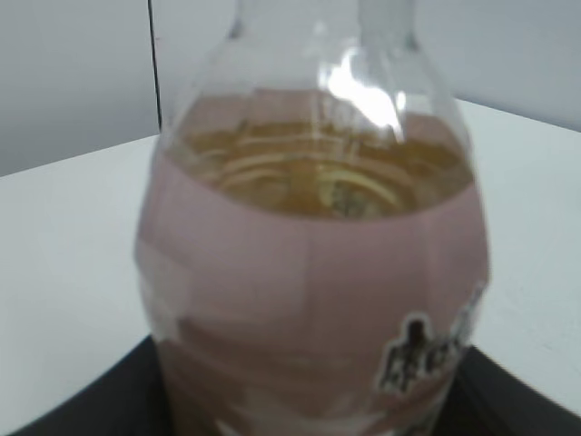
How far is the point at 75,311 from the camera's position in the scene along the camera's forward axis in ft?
0.817

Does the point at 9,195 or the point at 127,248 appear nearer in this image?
the point at 127,248

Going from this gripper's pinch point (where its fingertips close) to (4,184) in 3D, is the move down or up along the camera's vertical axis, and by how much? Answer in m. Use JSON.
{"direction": "up", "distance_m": 0.050}

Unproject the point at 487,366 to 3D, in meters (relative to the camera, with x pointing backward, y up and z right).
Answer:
(-0.086, -0.031, 0.038)

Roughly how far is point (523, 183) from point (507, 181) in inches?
0.55

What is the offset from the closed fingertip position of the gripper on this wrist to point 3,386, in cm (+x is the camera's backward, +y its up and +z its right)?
(-8.6, -4.9, -13.4)

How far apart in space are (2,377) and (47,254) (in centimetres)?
9.5

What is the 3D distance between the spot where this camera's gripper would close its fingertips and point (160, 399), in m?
0.044

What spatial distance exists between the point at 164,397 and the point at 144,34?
449 millimetres

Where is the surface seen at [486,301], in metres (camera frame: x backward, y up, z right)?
(-0.279, -0.061, 0.121)

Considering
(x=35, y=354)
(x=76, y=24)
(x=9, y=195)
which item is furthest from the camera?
(x=76, y=24)

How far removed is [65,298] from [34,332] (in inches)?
1.06

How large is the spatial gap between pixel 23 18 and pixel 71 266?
0.246 m

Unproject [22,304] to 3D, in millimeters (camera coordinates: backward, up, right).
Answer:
(-251, -56, -149)

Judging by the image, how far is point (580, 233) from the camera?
1.147ft

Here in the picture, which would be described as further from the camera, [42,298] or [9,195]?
[9,195]

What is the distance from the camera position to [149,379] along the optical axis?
3.24 inches

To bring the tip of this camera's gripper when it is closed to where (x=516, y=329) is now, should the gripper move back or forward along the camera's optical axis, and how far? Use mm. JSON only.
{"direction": "forward", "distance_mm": 140}

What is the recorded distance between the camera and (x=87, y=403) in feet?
0.245

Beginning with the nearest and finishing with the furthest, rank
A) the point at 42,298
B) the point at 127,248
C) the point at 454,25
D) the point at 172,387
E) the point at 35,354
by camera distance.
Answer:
the point at 172,387
the point at 35,354
the point at 42,298
the point at 127,248
the point at 454,25

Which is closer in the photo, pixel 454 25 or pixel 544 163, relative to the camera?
pixel 544 163

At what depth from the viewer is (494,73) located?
612 mm

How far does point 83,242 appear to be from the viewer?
0.302m

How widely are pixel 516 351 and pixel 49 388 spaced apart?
23.7 cm

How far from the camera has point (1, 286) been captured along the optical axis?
261 mm

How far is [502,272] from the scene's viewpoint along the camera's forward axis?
11.96 inches

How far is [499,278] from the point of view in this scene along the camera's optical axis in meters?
0.298
